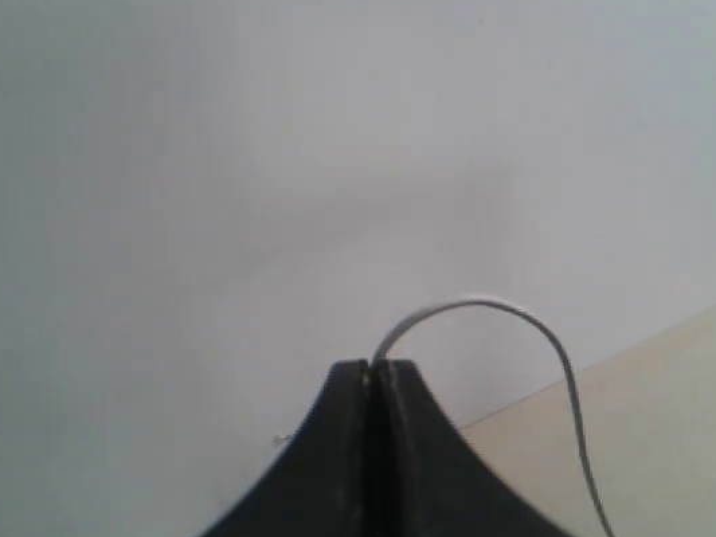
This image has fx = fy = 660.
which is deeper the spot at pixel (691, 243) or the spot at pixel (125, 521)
The spot at pixel (691, 243).
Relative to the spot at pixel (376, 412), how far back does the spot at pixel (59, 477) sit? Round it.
About 57 cm.
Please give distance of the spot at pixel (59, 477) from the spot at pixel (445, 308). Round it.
About 44 cm.
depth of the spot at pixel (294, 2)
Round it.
About 54 cm.
